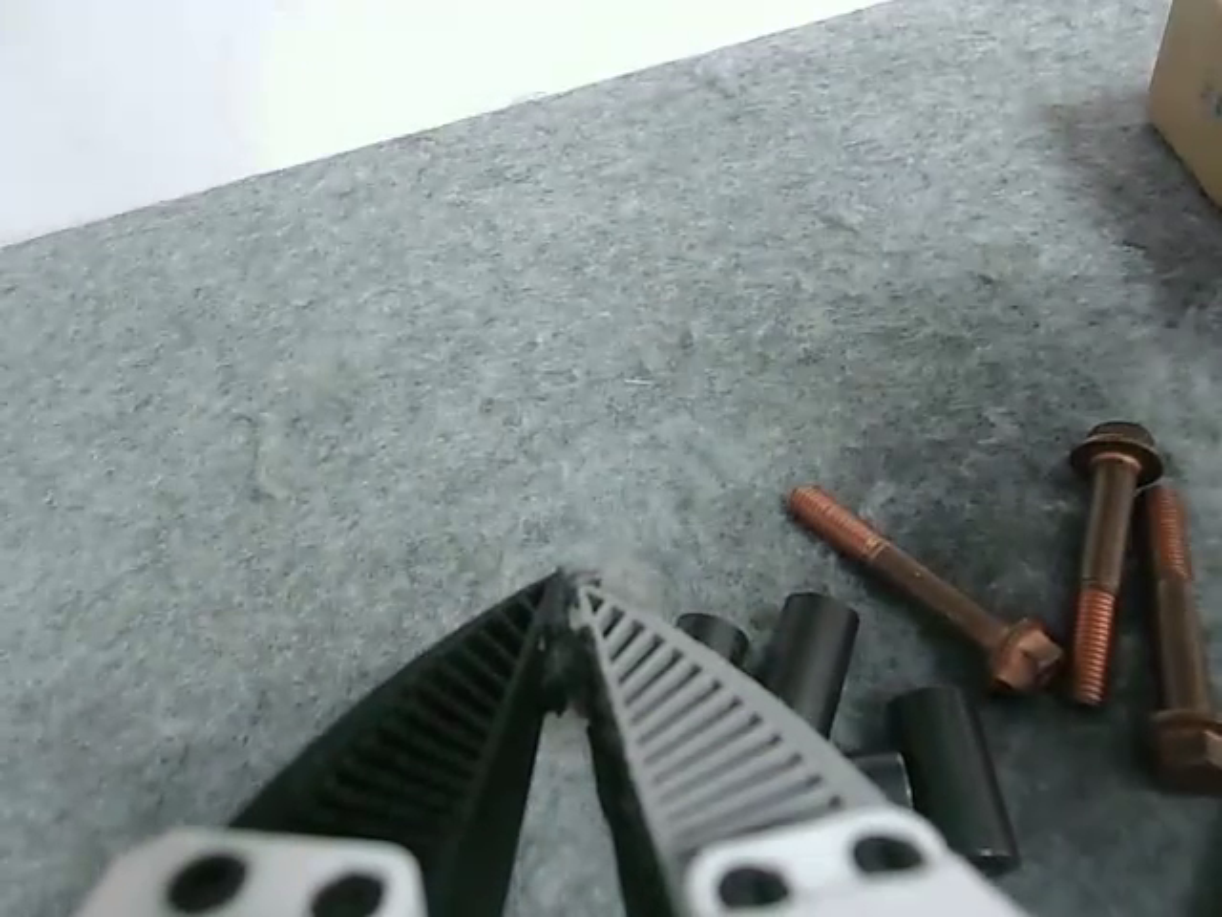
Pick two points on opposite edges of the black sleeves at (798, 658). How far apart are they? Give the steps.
Actual size ≈ 1.8 cm
Edge pixels: (765, 649), (846, 671)
Size in pixels = √((846 - 765)² + (671 - 649)²) = 84 px
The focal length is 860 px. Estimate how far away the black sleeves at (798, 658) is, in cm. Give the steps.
Depth = focal length · actual size / size in pixels = 860 · 1.8 / 84 = 18.4 cm
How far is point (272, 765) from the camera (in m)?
0.212
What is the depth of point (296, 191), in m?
0.407
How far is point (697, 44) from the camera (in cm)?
41.8
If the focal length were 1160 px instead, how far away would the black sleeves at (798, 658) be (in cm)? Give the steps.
Depth = focal length · actual size / size in pixels = 1160 · 1.8 / 84 = 24.9 cm
